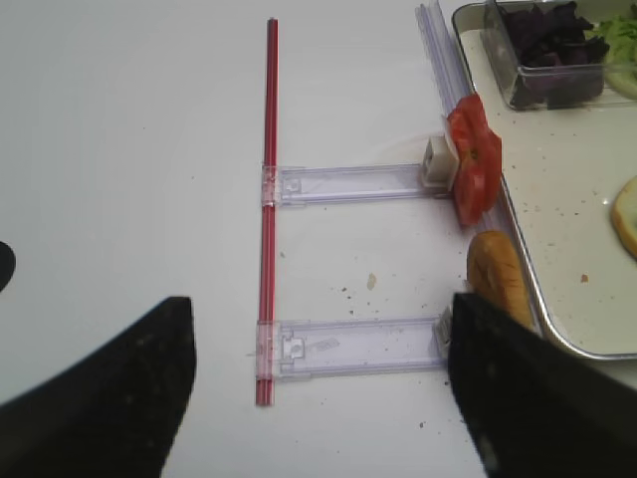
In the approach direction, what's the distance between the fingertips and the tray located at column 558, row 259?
Roughly 0.220 metres.
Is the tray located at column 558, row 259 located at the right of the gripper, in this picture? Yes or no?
Yes.
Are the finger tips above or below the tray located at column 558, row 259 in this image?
Below.
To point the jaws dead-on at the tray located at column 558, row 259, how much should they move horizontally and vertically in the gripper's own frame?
0.177 metres to the right and 0.092 metres down.
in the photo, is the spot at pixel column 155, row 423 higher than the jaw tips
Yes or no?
No.
